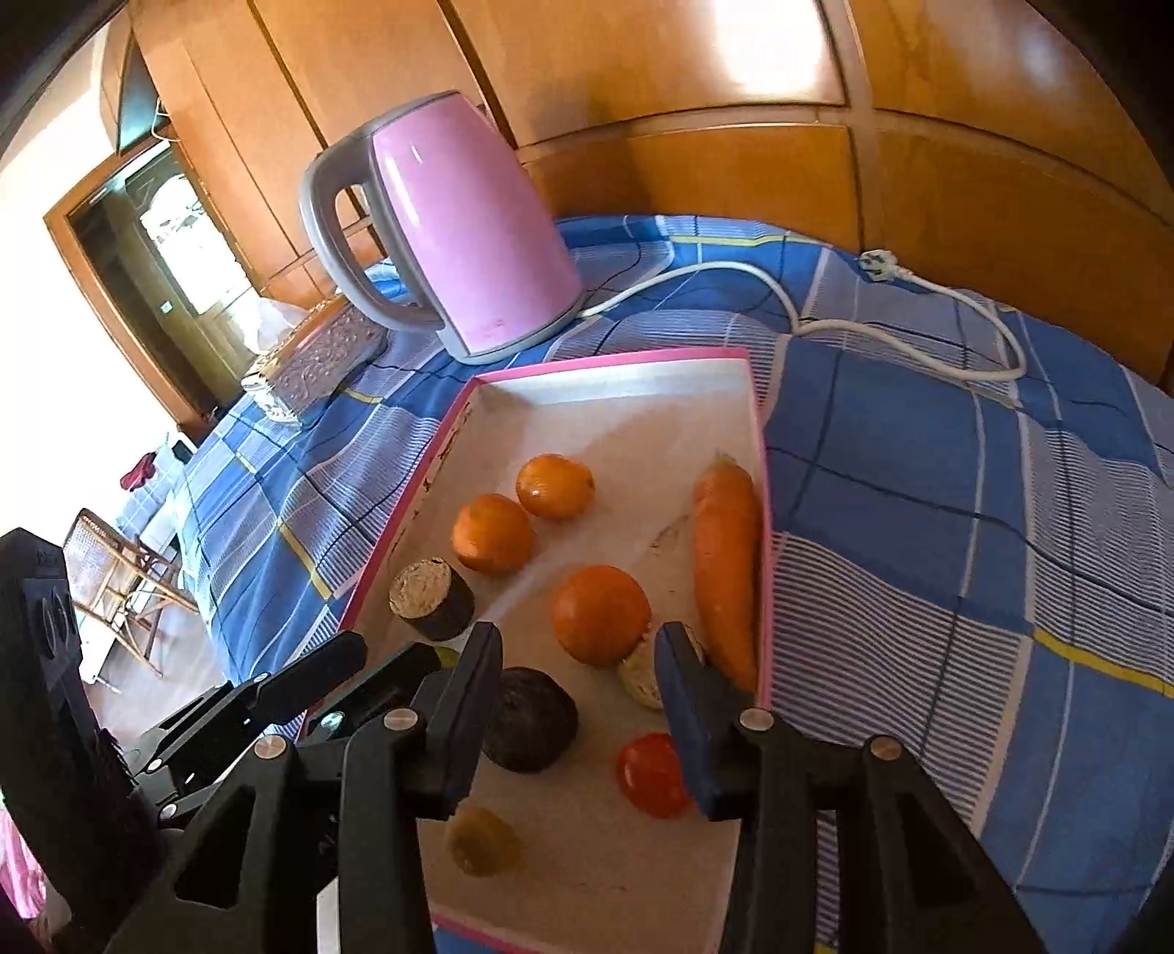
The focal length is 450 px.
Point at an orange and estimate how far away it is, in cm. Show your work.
Location: (601, 614)
Edge pixels: (565, 649), (634, 580)
Apparent size = √((634 − 565)² + (649 − 580)²) = 98 px
True size ≈ 3.7 cm
Distance = focal length × true size ÷ apparent size = 450 × 3.7 ÷ 98 = 17.0 cm
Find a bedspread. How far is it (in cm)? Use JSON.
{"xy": [910, 521], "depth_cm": 17.6}
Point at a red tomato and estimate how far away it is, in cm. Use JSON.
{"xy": [650, 780], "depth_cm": 12.8}
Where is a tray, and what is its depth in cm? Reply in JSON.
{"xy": [609, 879], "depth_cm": 12.3}
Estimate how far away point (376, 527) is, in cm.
28.5
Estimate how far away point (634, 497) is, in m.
0.231
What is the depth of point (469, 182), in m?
0.265
